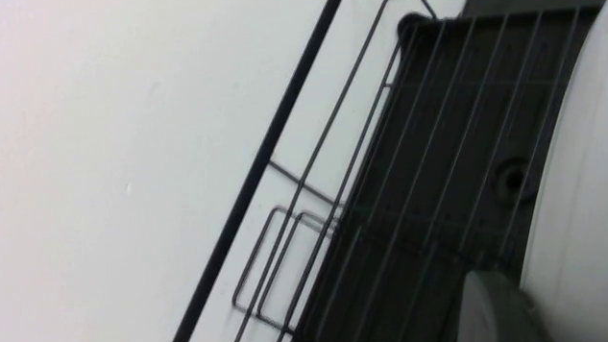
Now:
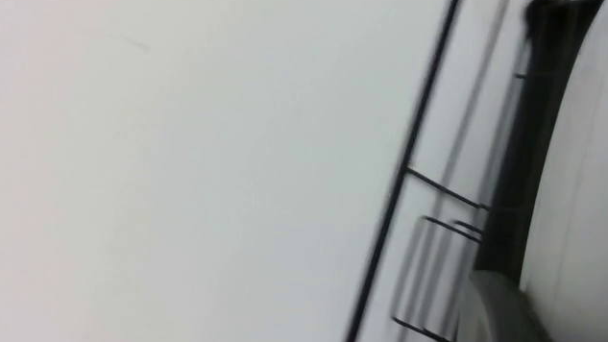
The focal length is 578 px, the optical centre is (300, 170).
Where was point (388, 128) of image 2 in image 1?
[251, 115]
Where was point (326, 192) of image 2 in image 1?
[178, 171]
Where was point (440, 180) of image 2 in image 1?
[301, 175]
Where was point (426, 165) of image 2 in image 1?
[288, 159]
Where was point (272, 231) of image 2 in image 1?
[113, 204]
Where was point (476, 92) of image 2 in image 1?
[344, 94]
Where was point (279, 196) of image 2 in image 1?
[126, 169]
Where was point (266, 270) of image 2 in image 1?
[102, 244]
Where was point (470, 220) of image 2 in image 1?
[323, 216]
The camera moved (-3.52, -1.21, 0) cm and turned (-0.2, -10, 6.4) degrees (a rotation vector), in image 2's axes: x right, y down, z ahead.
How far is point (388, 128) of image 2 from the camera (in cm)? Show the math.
Match in image 1: (251, 115)
Lens distortion: small
Corrected for the turn = (251, 115) rotated by (0.2, 10, -6.4) degrees = (346, 113)
Parallax in x = 346 - 388 = -42 px
Pixels from centre = 346 - 300 = 46 px
Depth = (focal length · move right - pixels from centre · move ahead) / parallax = (578 · (-3.52) - 46 · 0) / (-42) = (-2034.56 - 0) / (-42) = -2034.56 / (-42) = 48.4 cm
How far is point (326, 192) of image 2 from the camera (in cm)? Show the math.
Match in image 1: (178, 171)
Lens distortion: small
Corrected for the turn = (178, 171) rotated by (0.2, 10, -6.4) degrees = (281, 177)
Parallax in x = 281 - 326 = -45 px
Pixels from centre = 281 - 300 = -19 px
Depth = (focal length · move right - pixels from centre · move ahead) / parallax = (578 · (-3.52) - (-19) · 0) / (-45) = (-2034.56 - 0) / (-45) = -2034.56 / (-45) = 45.2 cm
